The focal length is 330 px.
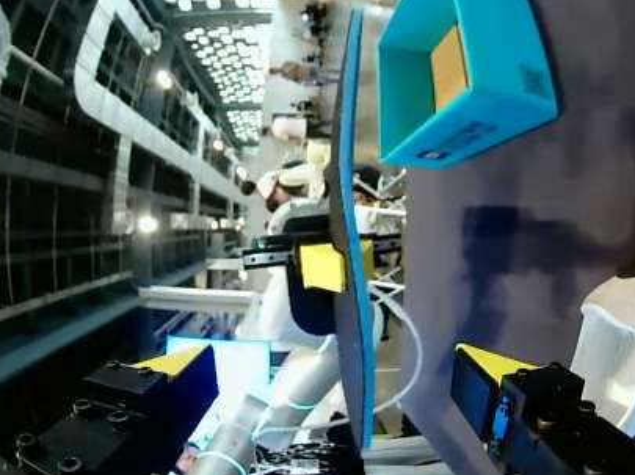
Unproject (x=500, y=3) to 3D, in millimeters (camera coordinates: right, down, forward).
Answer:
(242, -314, 309)

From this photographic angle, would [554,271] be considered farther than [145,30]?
No

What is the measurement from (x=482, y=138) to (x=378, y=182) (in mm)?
2127

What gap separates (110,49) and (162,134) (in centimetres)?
226.9

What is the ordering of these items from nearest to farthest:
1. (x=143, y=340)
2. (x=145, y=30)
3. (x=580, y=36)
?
(x=580, y=36)
(x=145, y=30)
(x=143, y=340)

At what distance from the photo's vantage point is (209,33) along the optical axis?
604.0 cm

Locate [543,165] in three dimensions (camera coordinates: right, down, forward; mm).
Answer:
(300, -96, 359)

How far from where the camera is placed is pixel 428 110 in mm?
664

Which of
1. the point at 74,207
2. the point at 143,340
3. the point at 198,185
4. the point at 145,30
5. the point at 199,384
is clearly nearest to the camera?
the point at 199,384

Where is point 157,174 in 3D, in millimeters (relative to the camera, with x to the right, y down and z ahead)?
(-3657, -1402, 6816)

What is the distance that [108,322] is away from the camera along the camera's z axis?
495.1 centimetres

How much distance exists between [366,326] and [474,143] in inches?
17.07

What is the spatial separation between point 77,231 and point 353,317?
19.797 feet

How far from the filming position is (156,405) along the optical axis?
7.1 cm

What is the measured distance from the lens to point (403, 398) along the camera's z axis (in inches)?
33.81

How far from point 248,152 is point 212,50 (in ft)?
8.652

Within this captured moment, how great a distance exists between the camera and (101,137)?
481.4cm

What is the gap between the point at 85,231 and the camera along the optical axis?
4.794 metres

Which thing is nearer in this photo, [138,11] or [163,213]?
[138,11]

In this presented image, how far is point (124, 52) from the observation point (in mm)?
4753

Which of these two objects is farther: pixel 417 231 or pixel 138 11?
pixel 138 11

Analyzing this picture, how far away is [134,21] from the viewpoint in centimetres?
448.2

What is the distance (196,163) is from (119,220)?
2.525 metres
